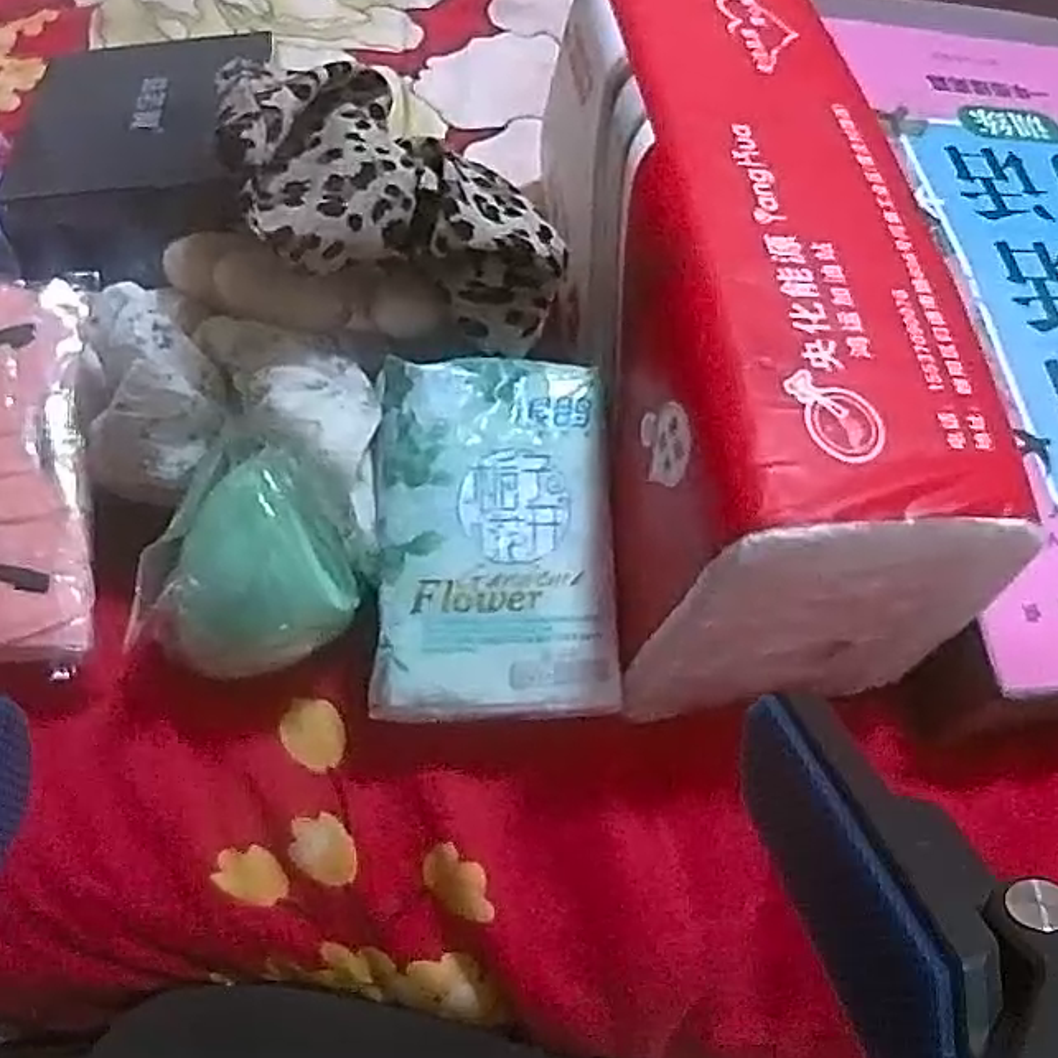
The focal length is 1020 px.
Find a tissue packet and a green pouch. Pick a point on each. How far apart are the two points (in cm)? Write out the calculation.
Tissue packet: at (500, 566), depth ~ 20.8 cm
Green pouch: at (269, 566), depth ~ 20.6 cm
Offset in the image plane ~ 4.7 cm
Depth offset = 20.8 - 20.6 = 0.2 cm
Distance = sqrt(offset in the image plane**2 + depth offset**2) = sqrt(4.7**2 + 0.2**2) = 4.7 cm
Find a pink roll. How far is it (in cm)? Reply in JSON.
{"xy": [9, 505], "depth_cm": 22.5}
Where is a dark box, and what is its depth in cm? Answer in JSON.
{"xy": [126, 157], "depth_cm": 26.1}
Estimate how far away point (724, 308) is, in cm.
18.7
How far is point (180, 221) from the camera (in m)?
0.260
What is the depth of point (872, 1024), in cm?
7.3
